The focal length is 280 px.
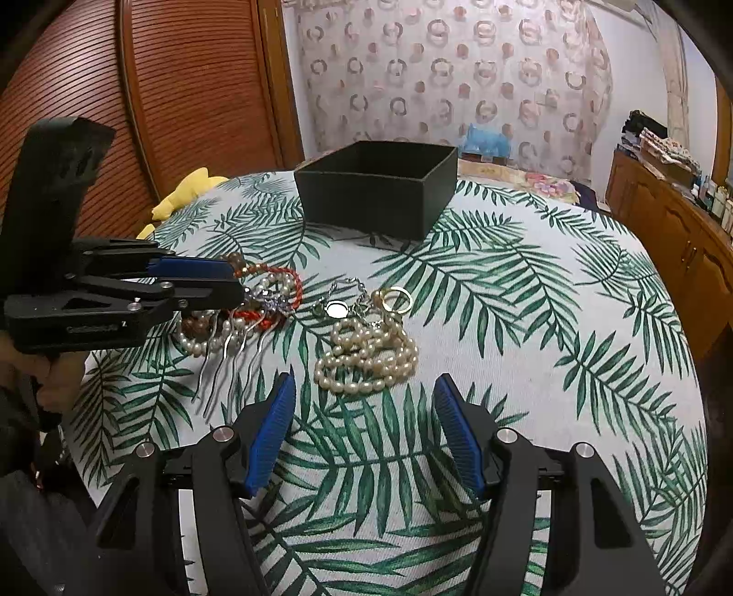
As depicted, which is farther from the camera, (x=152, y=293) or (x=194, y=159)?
(x=194, y=159)

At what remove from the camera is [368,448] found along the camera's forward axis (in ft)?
0.396

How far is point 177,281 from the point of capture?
0.420 ft

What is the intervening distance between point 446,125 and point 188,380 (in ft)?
7.058

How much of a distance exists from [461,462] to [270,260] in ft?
0.715

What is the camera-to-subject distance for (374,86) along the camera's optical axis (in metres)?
1.611

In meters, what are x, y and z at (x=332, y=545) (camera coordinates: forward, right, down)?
(0.089, -0.014, 0.101)

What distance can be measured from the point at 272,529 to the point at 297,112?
103.67 inches

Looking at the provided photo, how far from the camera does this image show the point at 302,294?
201 mm

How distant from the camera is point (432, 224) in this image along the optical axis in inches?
9.62

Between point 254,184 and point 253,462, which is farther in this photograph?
point 254,184

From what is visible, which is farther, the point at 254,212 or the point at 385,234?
the point at 254,212

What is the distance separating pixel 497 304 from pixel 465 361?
0.175 feet

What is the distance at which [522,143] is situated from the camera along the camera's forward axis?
4.884ft

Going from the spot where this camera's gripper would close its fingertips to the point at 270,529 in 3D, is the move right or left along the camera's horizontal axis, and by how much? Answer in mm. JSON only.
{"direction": "left", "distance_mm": 44}

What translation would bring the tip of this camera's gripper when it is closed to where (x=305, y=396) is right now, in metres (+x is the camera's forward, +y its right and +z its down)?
(0.014, -0.033, 0.010)

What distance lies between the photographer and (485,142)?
5.180 ft

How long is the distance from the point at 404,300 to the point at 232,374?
12.0 centimetres

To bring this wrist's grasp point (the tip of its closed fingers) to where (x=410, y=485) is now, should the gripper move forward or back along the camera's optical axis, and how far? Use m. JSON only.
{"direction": "back", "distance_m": 0.023}

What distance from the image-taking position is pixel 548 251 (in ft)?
0.690

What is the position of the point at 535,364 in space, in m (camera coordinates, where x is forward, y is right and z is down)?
(0.139, 0.098, 0.032)

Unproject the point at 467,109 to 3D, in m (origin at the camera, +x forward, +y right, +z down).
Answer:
(1.515, 0.716, -1.397)

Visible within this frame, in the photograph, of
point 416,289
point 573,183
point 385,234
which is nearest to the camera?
point 416,289

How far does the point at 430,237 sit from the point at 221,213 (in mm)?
286

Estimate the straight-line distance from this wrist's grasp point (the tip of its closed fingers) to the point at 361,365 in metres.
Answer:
0.022

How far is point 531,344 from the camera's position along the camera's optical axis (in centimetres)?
14.8

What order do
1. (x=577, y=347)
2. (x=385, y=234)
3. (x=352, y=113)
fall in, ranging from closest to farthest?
(x=577, y=347)
(x=385, y=234)
(x=352, y=113)
